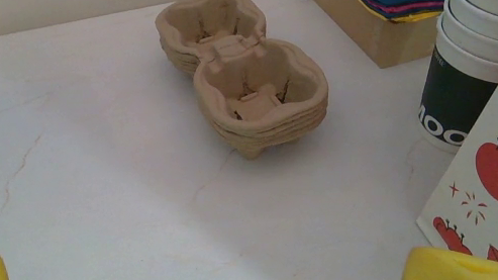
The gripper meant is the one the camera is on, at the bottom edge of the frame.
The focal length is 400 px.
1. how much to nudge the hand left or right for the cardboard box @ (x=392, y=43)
20.1 cm to the right
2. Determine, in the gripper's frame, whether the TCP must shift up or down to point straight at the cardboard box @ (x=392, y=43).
down
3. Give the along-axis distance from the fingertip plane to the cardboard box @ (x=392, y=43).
33.9 cm
